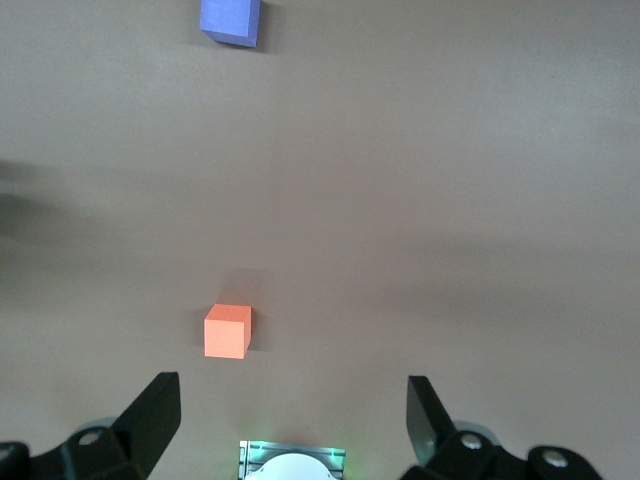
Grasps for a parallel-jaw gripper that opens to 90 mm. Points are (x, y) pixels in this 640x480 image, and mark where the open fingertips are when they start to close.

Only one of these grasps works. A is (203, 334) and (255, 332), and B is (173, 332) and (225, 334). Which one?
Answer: A

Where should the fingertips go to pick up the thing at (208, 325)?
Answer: [[206, 311], [251, 345]]

